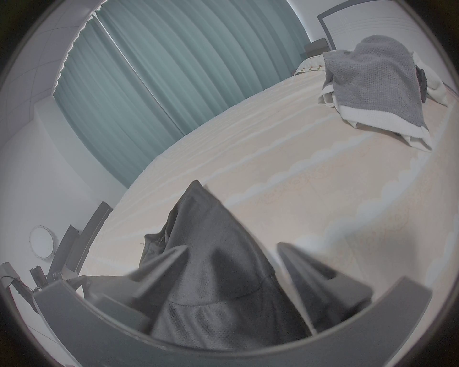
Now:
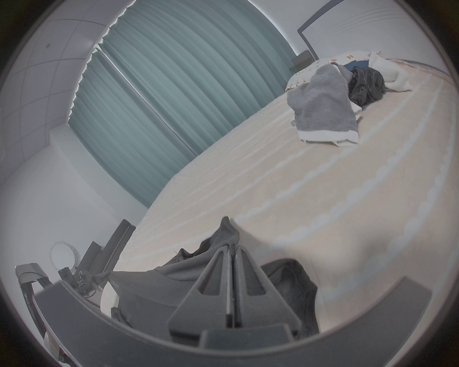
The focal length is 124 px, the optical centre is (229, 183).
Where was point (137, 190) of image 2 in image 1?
[119, 171]
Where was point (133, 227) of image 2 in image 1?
[111, 209]
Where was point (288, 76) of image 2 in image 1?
[298, 61]
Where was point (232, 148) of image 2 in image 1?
[227, 127]
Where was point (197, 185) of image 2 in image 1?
[174, 172]
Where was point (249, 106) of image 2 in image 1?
[251, 87]
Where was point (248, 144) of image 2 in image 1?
[251, 121]
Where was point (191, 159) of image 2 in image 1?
[178, 139]
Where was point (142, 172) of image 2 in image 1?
[125, 151]
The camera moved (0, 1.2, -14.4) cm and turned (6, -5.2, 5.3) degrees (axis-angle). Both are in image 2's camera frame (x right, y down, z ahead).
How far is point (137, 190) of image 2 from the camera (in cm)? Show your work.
Match in image 1: (119, 171)
Lens distortion: too large to triangulate
Depth by eye ≈ 194.2 cm
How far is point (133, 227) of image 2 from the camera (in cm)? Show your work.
Match in image 1: (111, 209)
Lens distortion: too large to triangulate
Depth by eye ≈ 178.9 cm
